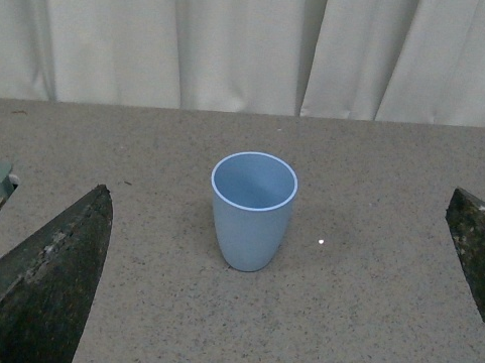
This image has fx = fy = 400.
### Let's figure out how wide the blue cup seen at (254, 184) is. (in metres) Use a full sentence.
The width across the blue cup seen at (254, 184) works out to 0.07 m.

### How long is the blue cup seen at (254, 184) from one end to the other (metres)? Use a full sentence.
Measured along its longest side, the blue cup seen at (254, 184) is about 0.12 m.

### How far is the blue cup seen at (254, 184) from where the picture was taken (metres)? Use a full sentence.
Seen from the camera, the blue cup seen at (254, 184) lies at a depth of 0.42 m.

